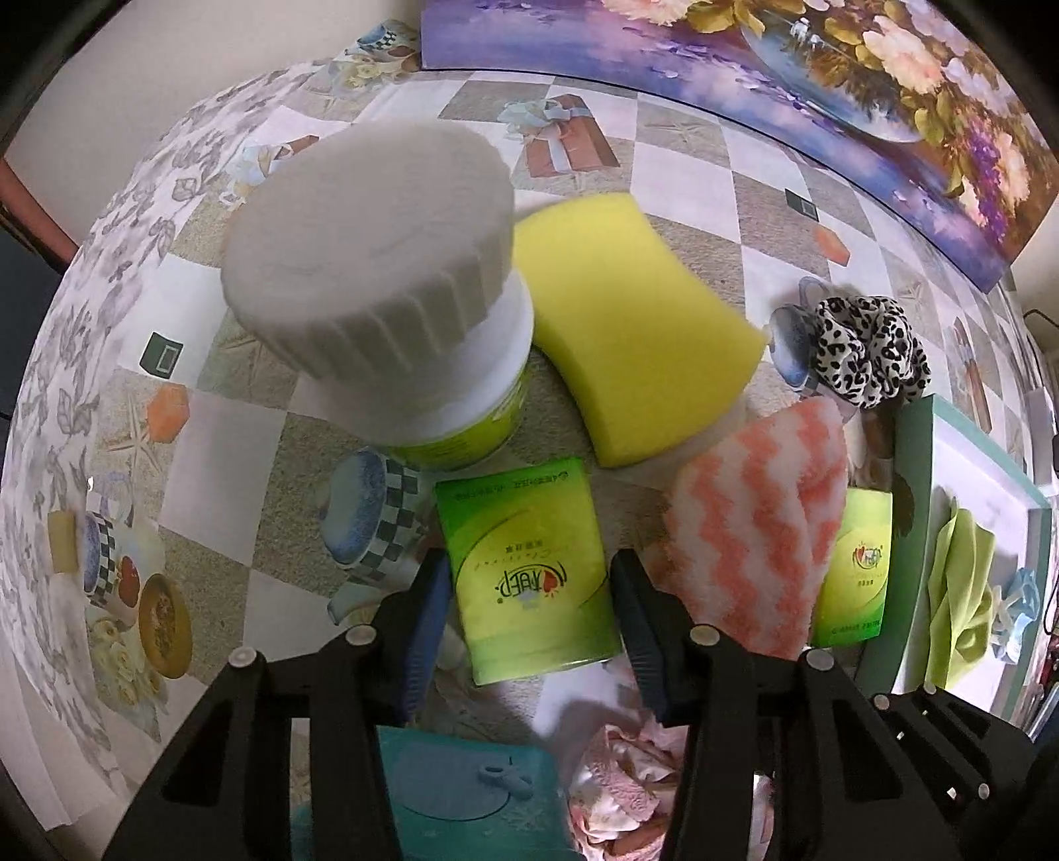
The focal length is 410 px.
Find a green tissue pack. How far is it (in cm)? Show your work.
Position in the image: (530, 570)
Edges: (454, 585), (604, 556)
Size in the image = sqrt((604 - 454)^2 + (585 - 556)^2) = 153 px
True size: about 4.5 cm
Depth = focal length * true size / size in the image = 410 * 4.5 / 153 = 12.1 cm
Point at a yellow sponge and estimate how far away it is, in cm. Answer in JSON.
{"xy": [636, 318], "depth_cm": 12.4}
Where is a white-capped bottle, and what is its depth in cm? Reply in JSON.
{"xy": [398, 292], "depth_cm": 4.6}
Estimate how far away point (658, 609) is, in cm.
8.8
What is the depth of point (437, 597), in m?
0.099
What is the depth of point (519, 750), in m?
0.116
